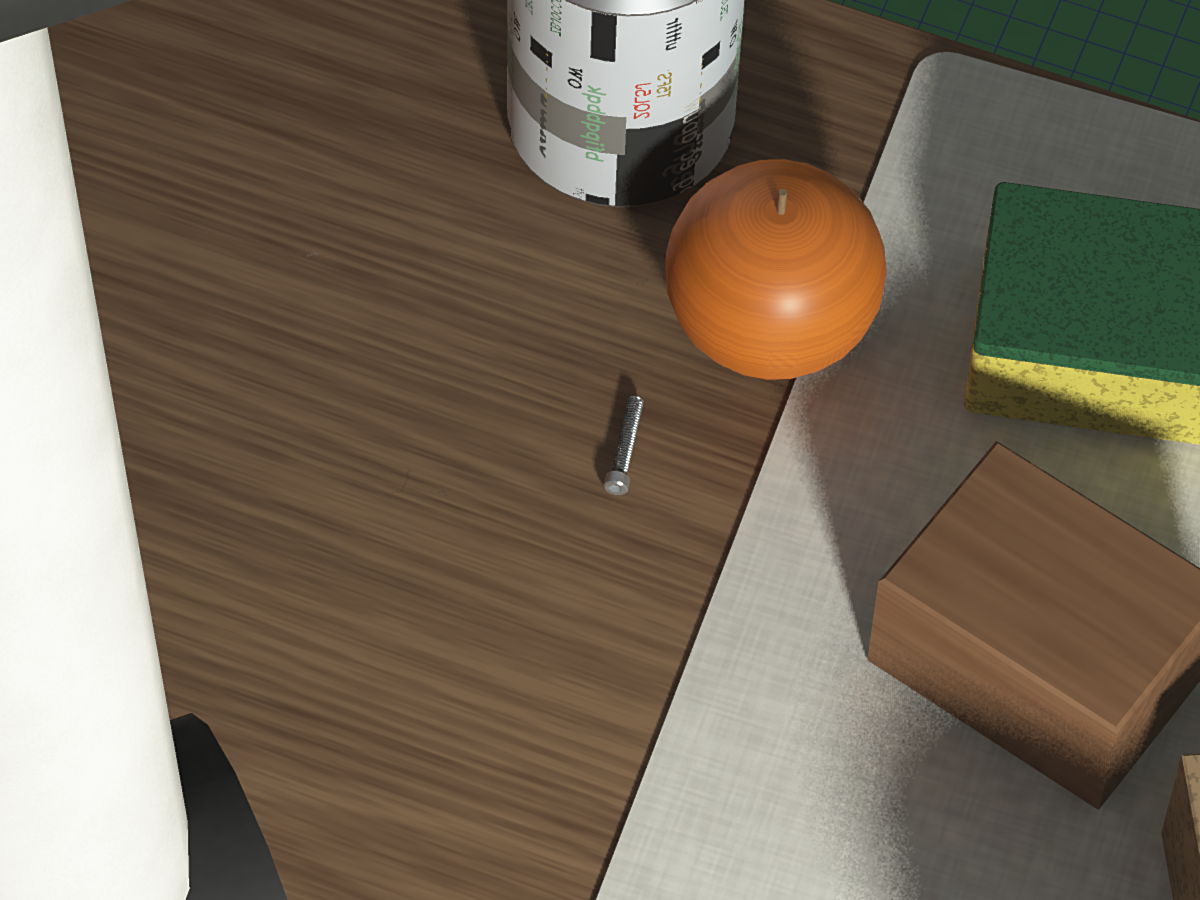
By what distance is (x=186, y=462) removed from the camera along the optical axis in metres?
1.494

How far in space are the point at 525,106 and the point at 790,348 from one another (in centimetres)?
12.4

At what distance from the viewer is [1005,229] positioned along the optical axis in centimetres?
149.7

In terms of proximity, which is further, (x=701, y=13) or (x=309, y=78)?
(x=309, y=78)

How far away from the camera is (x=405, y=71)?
1576 mm

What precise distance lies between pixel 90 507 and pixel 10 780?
3.04 inches

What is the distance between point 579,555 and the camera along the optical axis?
4.855ft

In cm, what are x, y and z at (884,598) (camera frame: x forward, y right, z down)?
(142.4, 8.4, 4.4)

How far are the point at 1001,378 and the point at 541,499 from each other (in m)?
0.147

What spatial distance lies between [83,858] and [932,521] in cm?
40.8

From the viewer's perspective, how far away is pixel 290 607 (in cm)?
146.8

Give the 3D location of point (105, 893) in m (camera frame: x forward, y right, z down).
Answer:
(1.105, -0.113, 0.102)

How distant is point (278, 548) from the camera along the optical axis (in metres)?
1.479

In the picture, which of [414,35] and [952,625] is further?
[414,35]

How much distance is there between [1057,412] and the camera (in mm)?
1498

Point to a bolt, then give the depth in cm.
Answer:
(624,449), 149.3 cm

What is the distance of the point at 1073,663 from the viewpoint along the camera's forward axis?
140.4cm
